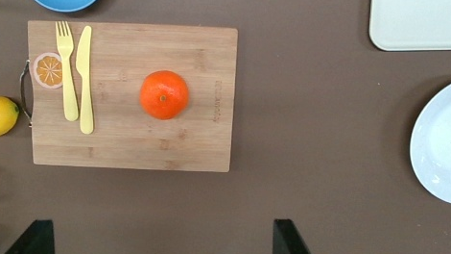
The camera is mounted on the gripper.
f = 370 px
gripper aperture needed for the orange at column 164, row 92? Reply in plain English.
=> The orange at column 164, row 92 has a width of 7.1 cm.
